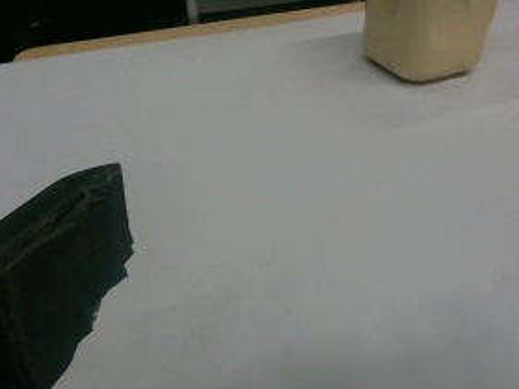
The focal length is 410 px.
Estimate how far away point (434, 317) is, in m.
0.167
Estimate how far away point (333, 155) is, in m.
0.257
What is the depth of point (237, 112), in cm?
30.0
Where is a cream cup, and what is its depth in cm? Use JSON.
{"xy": [434, 6], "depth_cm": 28.6}
